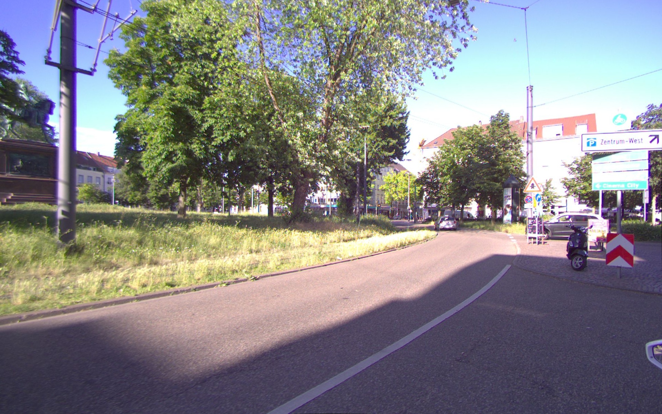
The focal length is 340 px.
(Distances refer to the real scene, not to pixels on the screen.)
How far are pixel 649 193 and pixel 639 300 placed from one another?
27.9m

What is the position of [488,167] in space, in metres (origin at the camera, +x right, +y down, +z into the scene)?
(16.80, -4.42, 36.92)

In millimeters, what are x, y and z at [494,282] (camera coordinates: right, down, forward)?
(3393, 1475, 7135)

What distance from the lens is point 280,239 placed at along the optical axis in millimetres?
14676

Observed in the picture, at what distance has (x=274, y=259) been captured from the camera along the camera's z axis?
9.87 m

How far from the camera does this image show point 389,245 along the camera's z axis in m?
14.4

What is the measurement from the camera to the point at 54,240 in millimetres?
9069

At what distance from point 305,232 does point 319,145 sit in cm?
552

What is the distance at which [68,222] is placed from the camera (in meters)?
9.43

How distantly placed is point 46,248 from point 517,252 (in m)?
14.5

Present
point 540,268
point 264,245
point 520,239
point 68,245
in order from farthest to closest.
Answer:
point 520,239, point 264,245, point 68,245, point 540,268

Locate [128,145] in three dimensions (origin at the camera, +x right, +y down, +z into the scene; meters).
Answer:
(-15.48, -4.66, 25.69)

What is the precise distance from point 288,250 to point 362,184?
1480 inches

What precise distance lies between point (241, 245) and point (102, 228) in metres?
4.35

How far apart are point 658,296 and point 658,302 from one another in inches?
23.6

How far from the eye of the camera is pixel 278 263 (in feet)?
30.9

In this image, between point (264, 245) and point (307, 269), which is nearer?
point (307, 269)

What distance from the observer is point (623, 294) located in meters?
6.38

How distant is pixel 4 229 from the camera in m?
9.85

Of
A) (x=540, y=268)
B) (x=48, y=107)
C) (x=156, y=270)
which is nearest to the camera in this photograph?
(x=156, y=270)

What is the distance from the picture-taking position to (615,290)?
6.58 m

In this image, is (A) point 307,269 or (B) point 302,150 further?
(B) point 302,150
